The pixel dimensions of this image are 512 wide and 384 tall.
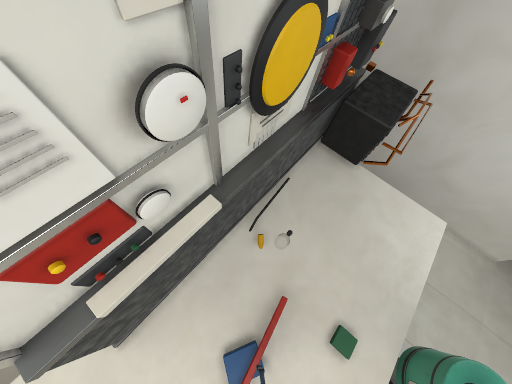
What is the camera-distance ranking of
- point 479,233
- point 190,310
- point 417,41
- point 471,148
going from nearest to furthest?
point 190,310
point 417,41
point 471,148
point 479,233

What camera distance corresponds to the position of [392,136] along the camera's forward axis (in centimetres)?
202.4

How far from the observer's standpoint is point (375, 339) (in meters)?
1.015

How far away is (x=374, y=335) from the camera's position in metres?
1.022

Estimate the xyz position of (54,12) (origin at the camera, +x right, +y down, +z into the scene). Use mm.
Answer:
(-222, -197, 219)

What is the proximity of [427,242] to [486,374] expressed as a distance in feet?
2.145

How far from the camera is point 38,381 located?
0.824 m

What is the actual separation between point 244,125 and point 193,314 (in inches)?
36.46

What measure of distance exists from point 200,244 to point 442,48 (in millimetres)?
2081

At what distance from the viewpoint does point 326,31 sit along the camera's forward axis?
0.716m

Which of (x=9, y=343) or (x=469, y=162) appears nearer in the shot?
(x=9, y=343)

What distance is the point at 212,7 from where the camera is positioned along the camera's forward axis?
351 mm

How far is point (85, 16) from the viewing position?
23.9 cm

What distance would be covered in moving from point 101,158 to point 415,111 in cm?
228.6

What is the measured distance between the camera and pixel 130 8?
26.2cm

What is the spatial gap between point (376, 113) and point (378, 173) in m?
1.428

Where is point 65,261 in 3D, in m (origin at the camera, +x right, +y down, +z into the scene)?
(-0.426, 0.155, 0.446)

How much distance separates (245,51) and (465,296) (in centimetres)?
291.0

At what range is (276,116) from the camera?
2.793ft

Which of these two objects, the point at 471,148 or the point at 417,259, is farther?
the point at 471,148

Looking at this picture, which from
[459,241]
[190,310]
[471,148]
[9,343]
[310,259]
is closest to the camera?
[9,343]

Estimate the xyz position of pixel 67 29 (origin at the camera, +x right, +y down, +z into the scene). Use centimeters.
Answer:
(-22.2, -19.1, 23.4)

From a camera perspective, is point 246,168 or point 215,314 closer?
point 246,168
